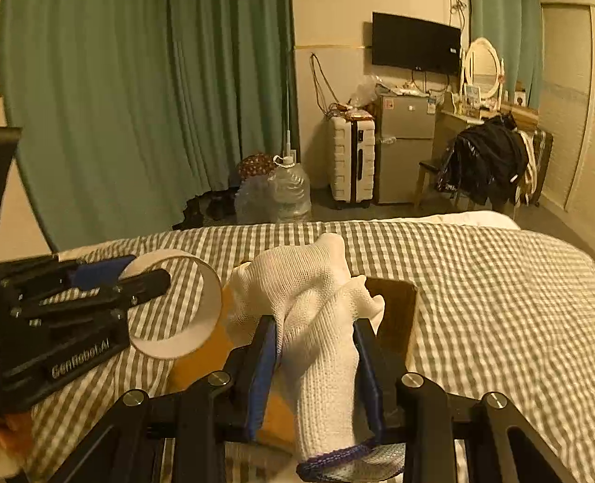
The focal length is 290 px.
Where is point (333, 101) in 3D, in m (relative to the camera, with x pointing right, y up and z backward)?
(0.252, 1.033, -1.920)

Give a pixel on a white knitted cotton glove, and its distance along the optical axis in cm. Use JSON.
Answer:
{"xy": [316, 334], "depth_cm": 10.4}

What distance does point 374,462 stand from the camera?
0.242ft

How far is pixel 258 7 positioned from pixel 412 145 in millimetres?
1502

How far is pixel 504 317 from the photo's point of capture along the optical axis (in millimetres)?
371

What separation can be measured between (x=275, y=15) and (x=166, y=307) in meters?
2.032

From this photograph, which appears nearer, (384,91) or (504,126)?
(504,126)

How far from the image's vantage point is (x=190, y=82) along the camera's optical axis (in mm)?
1742

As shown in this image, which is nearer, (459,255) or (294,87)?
(459,255)

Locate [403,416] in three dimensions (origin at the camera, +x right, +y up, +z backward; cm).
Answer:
(2.9, -4.9, -6.4)

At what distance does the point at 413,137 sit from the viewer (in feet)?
5.980

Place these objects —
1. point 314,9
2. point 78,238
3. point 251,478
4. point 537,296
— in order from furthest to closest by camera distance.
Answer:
point 314,9 > point 78,238 > point 537,296 > point 251,478

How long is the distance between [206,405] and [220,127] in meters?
2.183

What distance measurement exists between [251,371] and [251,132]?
7.049 ft

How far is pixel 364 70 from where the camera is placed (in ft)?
5.868

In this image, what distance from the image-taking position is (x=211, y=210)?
7.222ft

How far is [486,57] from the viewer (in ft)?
5.171

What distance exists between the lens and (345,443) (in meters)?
0.072
